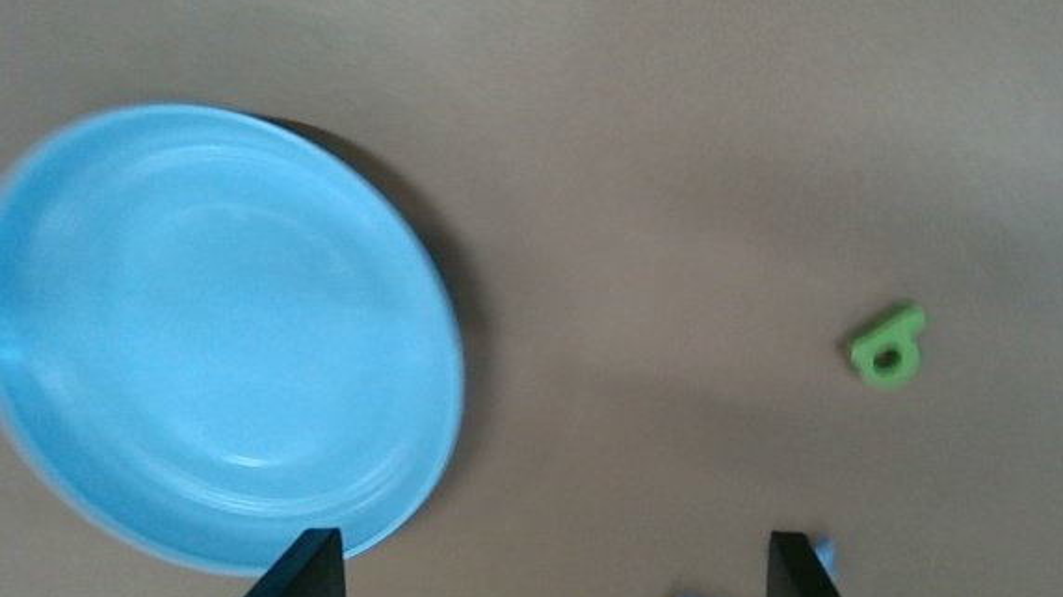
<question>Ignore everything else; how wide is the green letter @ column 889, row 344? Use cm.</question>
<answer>About 3.2 centimetres</answer>
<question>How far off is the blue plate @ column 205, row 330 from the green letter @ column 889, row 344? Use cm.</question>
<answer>About 28.2 centimetres</answer>
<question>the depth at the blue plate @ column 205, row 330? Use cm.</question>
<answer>About 30.3 centimetres</answer>
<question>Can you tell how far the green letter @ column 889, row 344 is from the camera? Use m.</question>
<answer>About 0.285 metres</answer>
